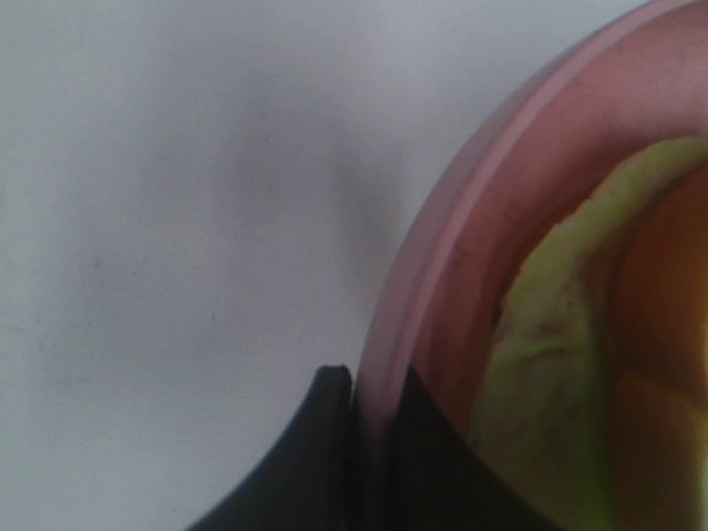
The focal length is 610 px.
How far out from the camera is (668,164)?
0.394 ft

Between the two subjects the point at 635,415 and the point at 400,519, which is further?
the point at 635,415

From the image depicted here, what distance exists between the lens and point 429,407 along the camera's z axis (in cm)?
9.8

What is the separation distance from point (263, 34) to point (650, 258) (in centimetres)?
16.9

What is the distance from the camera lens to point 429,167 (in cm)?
26.4

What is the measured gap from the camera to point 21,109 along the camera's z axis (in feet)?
0.64

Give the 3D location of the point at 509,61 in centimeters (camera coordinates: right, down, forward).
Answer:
(7.2, -9.4, 28.1)

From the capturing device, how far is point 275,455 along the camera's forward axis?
8.4 cm

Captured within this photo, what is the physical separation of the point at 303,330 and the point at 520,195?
13.4 centimetres

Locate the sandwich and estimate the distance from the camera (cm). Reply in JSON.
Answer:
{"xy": [557, 396], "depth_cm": 12.2}

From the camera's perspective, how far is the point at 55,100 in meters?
0.20

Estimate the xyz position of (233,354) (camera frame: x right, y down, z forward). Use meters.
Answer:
(-0.045, 0.033, 0.231)

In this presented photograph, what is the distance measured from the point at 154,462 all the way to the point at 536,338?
6.11 inches

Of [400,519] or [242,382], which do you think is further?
[242,382]

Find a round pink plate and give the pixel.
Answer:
(459,249)

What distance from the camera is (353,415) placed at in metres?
0.10

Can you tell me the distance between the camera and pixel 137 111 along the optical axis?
0.21 m

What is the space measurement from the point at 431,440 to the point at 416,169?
0.19m
